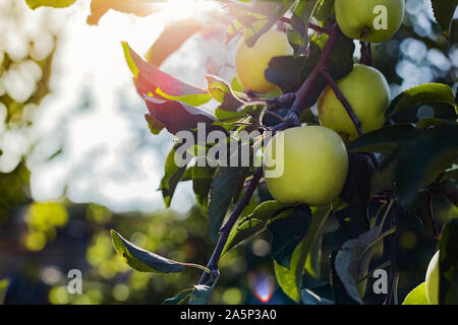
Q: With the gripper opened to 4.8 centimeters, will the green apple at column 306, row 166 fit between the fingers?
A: No
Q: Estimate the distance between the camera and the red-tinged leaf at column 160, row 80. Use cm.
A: 63.4 centimeters
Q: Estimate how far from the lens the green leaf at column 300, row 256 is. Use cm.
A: 63.7 centimeters
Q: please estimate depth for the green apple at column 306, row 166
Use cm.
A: 58.9 centimeters
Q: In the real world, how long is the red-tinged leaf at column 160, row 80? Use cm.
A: 8.0 centimeters
